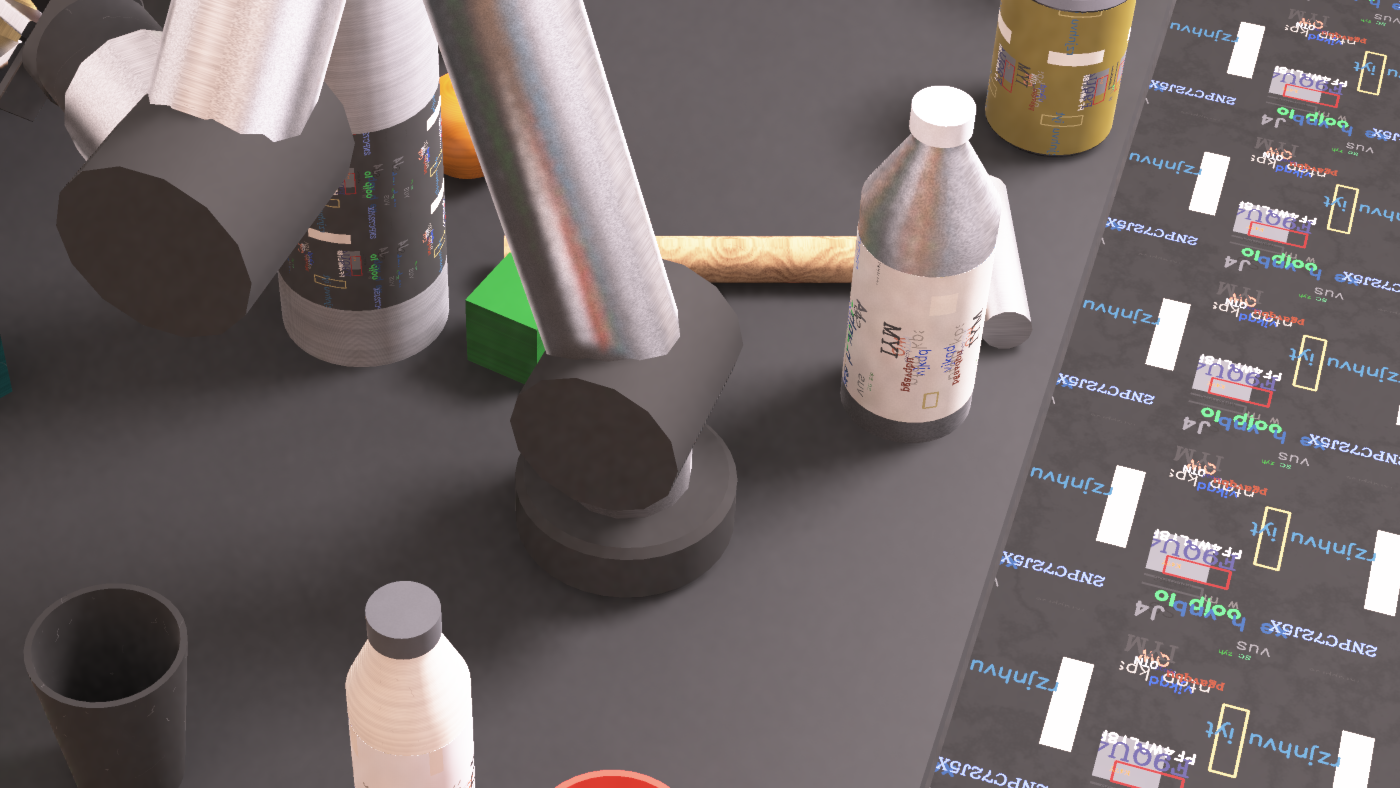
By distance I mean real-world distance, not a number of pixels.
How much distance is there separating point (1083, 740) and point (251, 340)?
1.07 metres

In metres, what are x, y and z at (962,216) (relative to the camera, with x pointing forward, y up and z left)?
(1.219, 0.084, -0.124)

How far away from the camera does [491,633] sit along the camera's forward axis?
1.22m

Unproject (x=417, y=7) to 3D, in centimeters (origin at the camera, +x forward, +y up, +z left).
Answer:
(120.3, 18.0, 13.2)

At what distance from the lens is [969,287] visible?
4.092ft

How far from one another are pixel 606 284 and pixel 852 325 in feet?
0.65

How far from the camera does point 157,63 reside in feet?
3.22

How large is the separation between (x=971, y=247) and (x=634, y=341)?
0.594 feet

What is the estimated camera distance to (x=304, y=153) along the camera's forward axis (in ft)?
3.24

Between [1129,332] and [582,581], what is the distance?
4.679 feet

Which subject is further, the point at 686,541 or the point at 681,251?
the point at 681,251

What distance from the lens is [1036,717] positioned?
2.22m

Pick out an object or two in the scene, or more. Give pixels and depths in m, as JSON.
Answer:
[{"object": "bottle", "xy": [409, 696], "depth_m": 1.034}]

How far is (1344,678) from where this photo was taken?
225.9 centimetres

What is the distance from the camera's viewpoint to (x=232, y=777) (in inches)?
45.36

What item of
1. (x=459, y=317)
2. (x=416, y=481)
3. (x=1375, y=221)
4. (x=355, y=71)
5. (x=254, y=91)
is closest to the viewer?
(x=254, y=91)

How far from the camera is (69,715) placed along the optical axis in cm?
107.4

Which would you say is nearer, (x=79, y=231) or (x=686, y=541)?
(x=79, y=231)
